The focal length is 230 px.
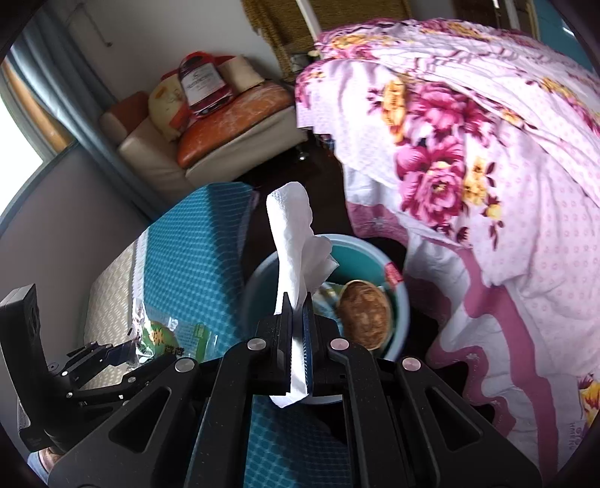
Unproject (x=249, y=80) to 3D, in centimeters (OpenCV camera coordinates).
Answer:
(-28.1, -97.6, 112.5)

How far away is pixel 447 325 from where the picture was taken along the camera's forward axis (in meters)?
0.284

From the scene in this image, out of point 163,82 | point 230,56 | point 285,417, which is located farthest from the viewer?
point 230,56

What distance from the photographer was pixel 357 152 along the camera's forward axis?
392mm

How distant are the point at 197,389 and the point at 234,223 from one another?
466 millimetres

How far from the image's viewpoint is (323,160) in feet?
3.988

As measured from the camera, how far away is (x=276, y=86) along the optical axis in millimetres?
1050

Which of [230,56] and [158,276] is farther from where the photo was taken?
[230,56]

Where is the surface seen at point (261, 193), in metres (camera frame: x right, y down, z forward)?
(-0.190, -0.269, 1.245)

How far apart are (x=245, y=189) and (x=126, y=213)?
0.900 metres

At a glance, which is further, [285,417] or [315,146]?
[315,146]

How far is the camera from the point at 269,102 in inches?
37.16

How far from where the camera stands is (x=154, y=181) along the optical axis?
38.55 inches

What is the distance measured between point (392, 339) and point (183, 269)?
1.078ft

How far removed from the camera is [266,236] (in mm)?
1092

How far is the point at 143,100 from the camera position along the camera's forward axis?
3.416 ft

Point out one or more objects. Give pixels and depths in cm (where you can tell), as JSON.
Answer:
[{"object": "white paper tissue", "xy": [294, 233], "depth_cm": 11.9}, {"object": "pink floral quilt", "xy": [488, 158]}, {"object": "round brown lid", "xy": [362, 315], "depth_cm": 33.4}, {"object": "teal bin", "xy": [259, 285], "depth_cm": 34.9}]
